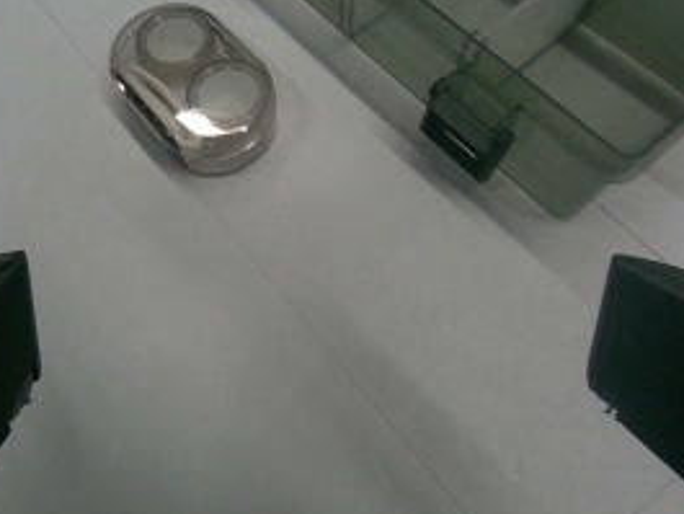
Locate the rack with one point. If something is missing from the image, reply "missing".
missing
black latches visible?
yes
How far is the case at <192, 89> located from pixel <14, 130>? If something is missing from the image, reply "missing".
approx. 7.1 cm
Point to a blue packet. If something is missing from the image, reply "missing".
missing
